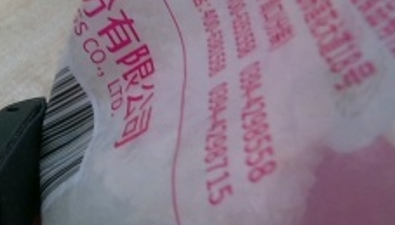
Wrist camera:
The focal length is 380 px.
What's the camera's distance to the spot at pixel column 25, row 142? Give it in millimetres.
76 mm

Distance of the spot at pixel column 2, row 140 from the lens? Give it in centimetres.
7.1 cm

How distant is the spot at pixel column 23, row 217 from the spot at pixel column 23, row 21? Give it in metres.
0.079 m

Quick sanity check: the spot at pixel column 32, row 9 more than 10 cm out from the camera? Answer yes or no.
yes

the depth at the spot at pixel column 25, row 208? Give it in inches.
2.9 in

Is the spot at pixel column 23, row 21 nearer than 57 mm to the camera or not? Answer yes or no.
no

